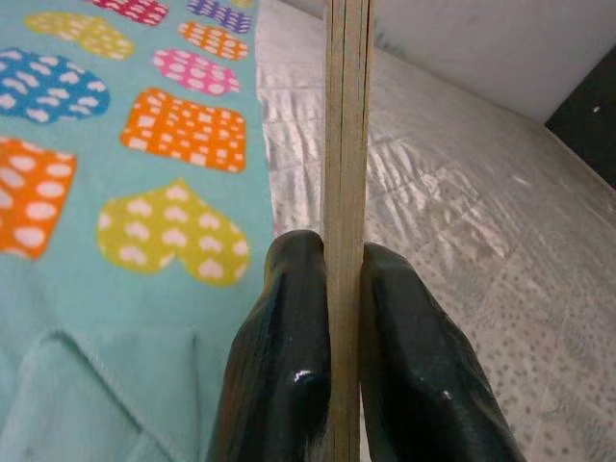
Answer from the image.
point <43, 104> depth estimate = 393 millimeters
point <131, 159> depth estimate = 390 millimeters
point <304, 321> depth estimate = 65 millimeters
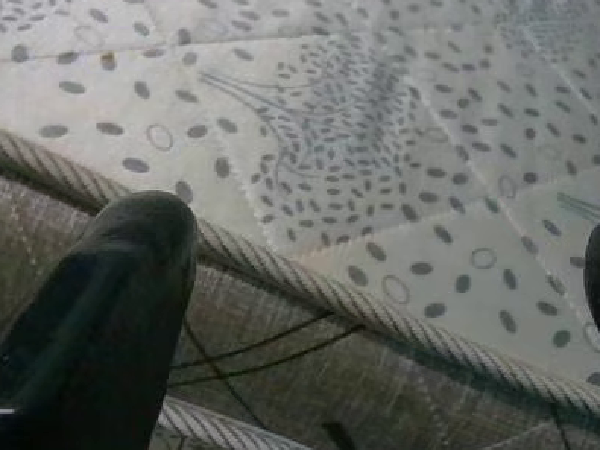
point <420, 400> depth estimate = 212 millimeters
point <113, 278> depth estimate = 74 millimeters
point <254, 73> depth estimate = 254 millimeters
